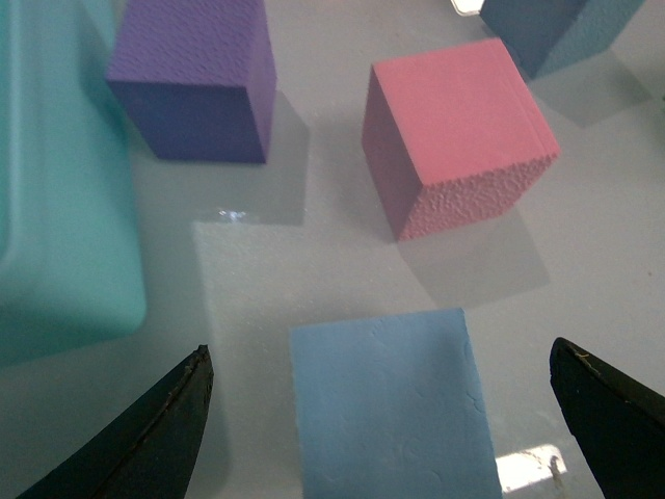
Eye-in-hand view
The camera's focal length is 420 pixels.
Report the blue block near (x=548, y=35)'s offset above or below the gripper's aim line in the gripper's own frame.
up: 61mm
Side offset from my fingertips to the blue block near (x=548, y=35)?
right: 112mm
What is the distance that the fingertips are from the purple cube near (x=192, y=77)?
134mm
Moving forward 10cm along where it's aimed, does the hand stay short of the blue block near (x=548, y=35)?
yes
